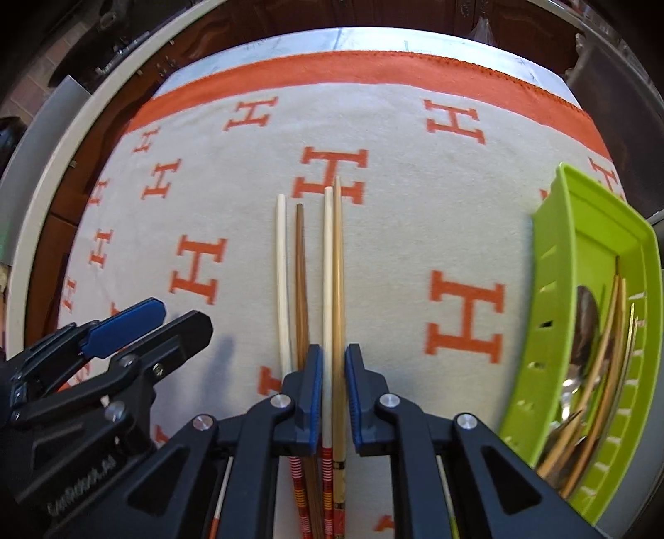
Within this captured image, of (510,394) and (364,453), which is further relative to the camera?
(510,394)

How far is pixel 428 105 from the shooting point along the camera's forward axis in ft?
0.505

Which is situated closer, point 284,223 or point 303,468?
point 303,468

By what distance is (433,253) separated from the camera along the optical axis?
13.2 cm

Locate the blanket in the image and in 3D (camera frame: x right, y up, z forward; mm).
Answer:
(394, 232), at (35, 30, 138)

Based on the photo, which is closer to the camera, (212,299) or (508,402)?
(508,402)

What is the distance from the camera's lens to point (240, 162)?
17.1 cm

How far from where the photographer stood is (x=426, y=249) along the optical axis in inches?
5.25

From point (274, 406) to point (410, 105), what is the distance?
214mm

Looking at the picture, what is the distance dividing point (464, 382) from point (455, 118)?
7.30 inches

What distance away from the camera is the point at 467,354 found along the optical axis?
0.118 m

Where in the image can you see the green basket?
(552,265)

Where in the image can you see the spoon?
(583, 328)

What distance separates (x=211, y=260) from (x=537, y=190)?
9.22 inches

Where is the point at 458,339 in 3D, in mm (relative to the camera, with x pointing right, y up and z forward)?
(67, -28, 121)

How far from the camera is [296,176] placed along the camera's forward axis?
0.158 metres

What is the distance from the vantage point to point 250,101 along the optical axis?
0.189m

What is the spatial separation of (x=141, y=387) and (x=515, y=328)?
6.88 inches

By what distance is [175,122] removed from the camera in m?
0.211

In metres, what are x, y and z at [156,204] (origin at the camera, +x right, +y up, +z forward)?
(-0.161, 0.075, 0.183)
